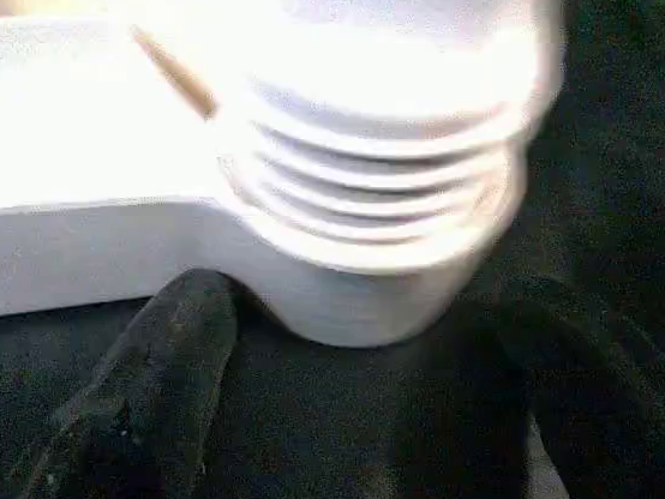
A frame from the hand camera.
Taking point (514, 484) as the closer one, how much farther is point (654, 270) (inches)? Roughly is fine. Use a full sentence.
Compared with point (514, 484), point (654, 270) is farther from the lens by 1 in.

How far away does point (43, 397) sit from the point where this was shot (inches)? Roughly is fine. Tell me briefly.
The depth at point (43, 397) is 4 in.

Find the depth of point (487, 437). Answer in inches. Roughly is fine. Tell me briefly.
The photo places point (487, 437) at a depth of 4 in.

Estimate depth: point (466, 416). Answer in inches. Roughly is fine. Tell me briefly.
The range from the camera to point (466, 416) is 4 in.

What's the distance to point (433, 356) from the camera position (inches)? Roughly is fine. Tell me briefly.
The distance between the lens and point (433, 356) is 4 in.

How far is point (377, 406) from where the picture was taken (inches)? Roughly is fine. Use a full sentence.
Seen from the camera, point (377, 406) lies at a depth of 4 in.

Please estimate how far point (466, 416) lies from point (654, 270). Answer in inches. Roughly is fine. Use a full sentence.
Taking depth into account, point (466, 416) and point (654, 270) are 3 in apart.

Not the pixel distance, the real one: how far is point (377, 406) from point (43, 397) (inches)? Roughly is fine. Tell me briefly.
Point (377, 406) and point (43, 397) are 3 in apart.

